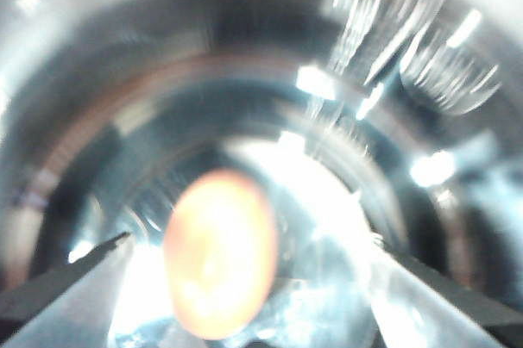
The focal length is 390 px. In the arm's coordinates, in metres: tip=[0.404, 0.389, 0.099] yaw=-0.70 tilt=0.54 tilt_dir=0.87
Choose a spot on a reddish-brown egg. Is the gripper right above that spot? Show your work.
Reddish-brown egg: at (222, 255)
Going straight down, the gripper lands at: (253, 241)
Gap right in the image ≈ -0.010 m
Gap up in the image ≈ -0.005 m
Image right, in the arm's axes = (cos(yaw), sin(yaw)) = (cos(-0.70), sin(-0.70)) = (0.765, -0.644)
Image up, in the arm's axes = (-sin(yaw), cos(yaw)) = (0.644, 0.765)
Move = gap right · image right + gap up · image up = -0.010 · (0.765, -0.644) + (-0.005) · (0.644, 0.765) = (-0.011, 0.003) m
New position = tip + move = (0.404, 0.389) + (-0.011, 0.003) = (0.393, 0.392) m
Distance to move = √((-0.011)² + 0.003²) = 0.011 m
Lined up (within 0.02 m)? 0.011 < 0.02, so yes
